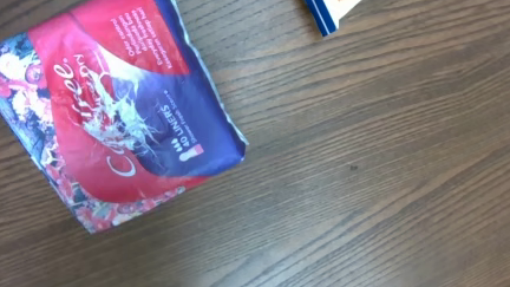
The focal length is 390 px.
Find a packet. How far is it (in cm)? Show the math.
Pixel: (97, 85)
Edges: (62, 14), (157, 204)
Apparent size = sqrt((157 - 62)^2 + (204 - 14)^2) = 212 px
Physical size: about 12.6 cm
Distance from the camera = focal length * physical size / apparent size = 390 * 12.6 / 212 = 23.2 cm
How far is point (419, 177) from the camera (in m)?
0.37
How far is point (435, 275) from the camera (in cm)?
40.8
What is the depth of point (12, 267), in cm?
29.9
